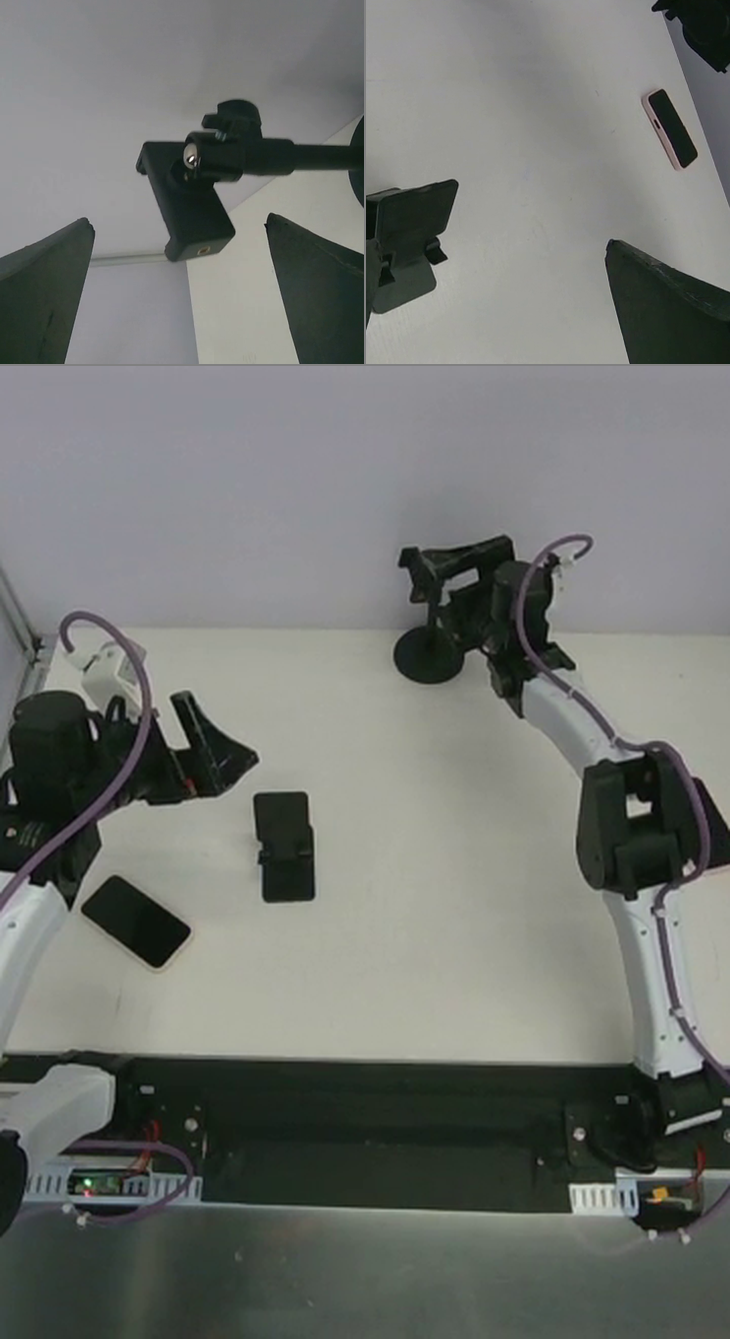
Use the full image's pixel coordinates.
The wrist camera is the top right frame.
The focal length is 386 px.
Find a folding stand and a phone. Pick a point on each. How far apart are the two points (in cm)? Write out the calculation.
Folding stand: pixel (401, 241), depth ≈ 31.7 cm
Phone: pixel (671, 126), depth ≈ 69.9 cm
Gap in the image plane ≈ 43.3 cm
Depth gap = 69.9 - 31.7 = 38.2 cm
Total distance = √(gap in the image plane² + depth gap²) = √(43.3² + 38.2²) = 57.7 cm
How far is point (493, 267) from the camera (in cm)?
45.0
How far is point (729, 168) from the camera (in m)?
0.80
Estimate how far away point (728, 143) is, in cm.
78.7
